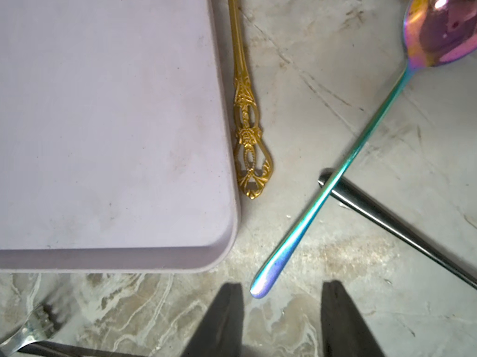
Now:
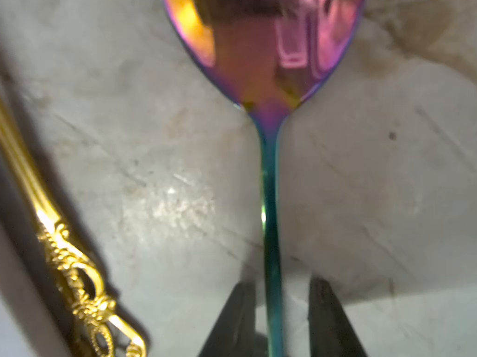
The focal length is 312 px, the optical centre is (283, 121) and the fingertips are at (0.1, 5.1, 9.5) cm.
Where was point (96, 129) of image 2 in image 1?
[271, 32]
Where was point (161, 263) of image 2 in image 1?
[289, 110]
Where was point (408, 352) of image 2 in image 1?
[433, 186]
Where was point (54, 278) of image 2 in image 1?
[234, 114]
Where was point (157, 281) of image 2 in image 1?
[284, 122]
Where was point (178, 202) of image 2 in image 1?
[303, 73]
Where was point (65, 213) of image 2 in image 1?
[248, 77]
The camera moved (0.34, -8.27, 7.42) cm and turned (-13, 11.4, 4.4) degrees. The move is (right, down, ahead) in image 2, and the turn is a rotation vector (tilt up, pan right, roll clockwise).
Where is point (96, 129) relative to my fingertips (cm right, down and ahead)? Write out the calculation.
Same point in image 1: (271, 32)
Lens distortion: small, but non-square pixels can throw off triangulation
Estimated depth ≈ 7.8 cm
Right of the camera = (x - centre x) * depth / focal length = (96 - 283) * 7.8 / 312 = -4.7 cm
Down from the camera = (y - centre y) * depth / focal length = (129 - 121) * 7.8 / 312 = 0.2 cm
From the fingertips = (right, down, depth) - fingertips = (-4.7, 0.2, 7.8) - (0.1, 5.1, 9.5) = (-4.8, -4.9, -1.7) cm
If I closed now, would that point be between the fingertips? no
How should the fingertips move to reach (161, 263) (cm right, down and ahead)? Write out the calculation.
Same point in image 1: (289, 110)
Lens distortion: small
With the camera's turn undone = (289, 110) rotated by (13, -11.4, -4.4) degrees = (221, 38)
Disparity in y = 38 - 263 = -225 px
Pixels from centre = 38 - 121 = -83 px
Depth = (focal length * move down - pixels from centre * move ahead) / disparity = (312 * (-8.27) - (-83) * 7.42) / (-225) = (-2580.24 - (-615.86)) / (-225) = -1964.38 / (-225) = 8.7 cm
Right of the camera ≈ -3.4 cm
Down from the camera ≈ 3.7 cm
From the fingertips = (right, down, depth) - fingertips = (-3.4, 3.7, 8.7) - (0.1, 5.1, 9.5) = (-3.5, -1.4, -0.8) cm
If I closed now, would that point be between the fingertips? maybe
